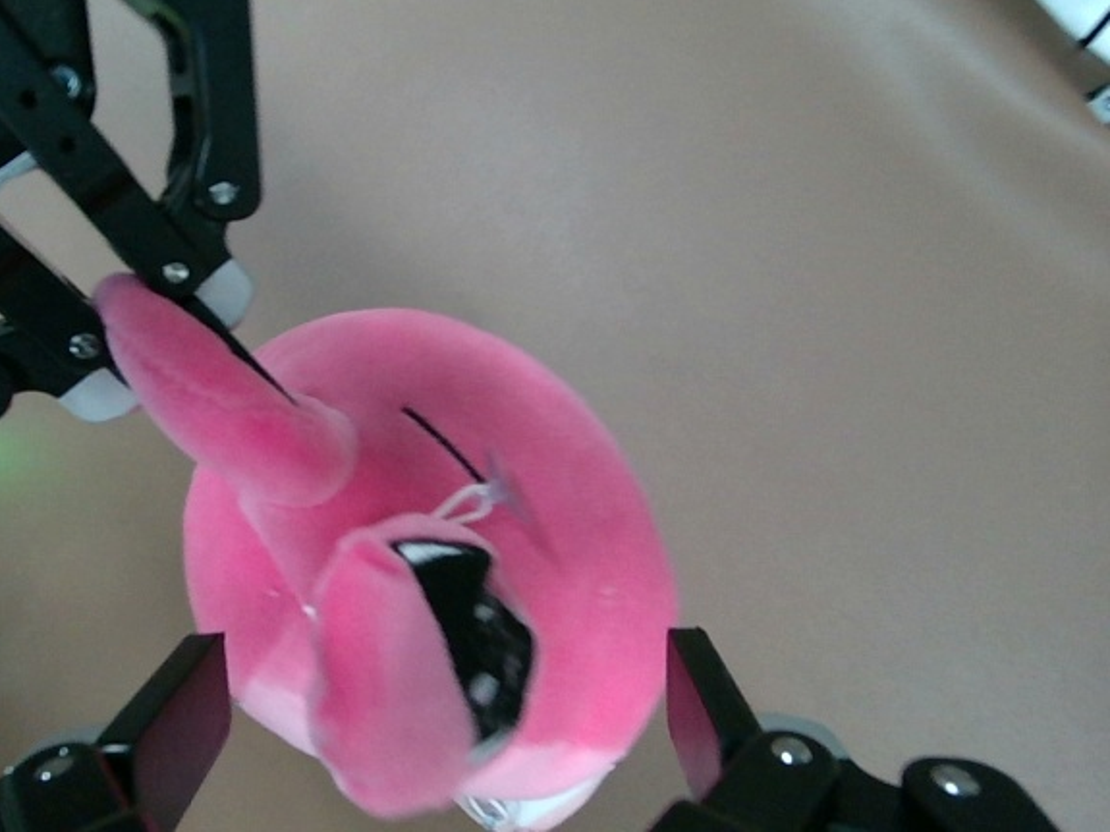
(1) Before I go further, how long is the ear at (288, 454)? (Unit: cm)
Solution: about 6.4 cm
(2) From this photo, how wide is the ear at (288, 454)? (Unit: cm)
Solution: about 2.3 cm
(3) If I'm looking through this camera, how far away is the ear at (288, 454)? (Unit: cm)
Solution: about 17.6 cm
